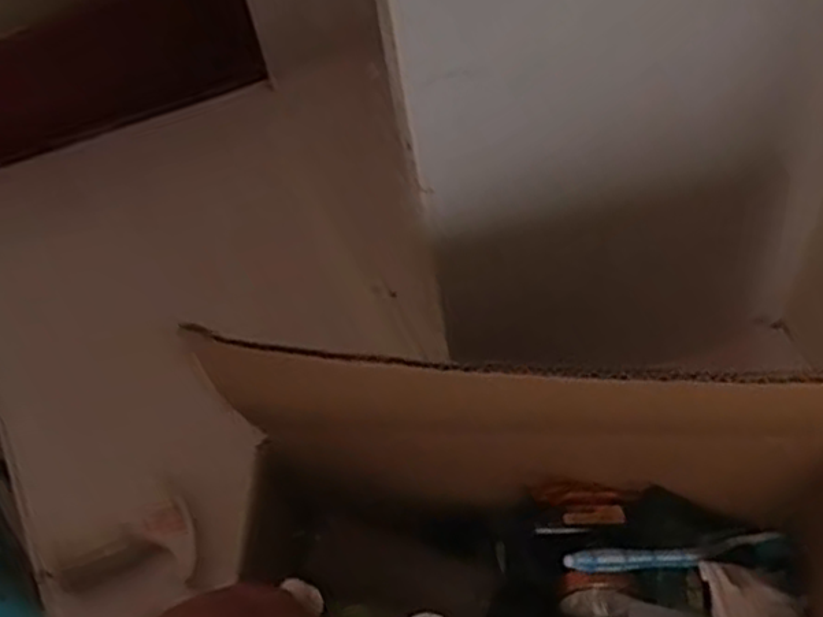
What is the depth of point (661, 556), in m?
0.55
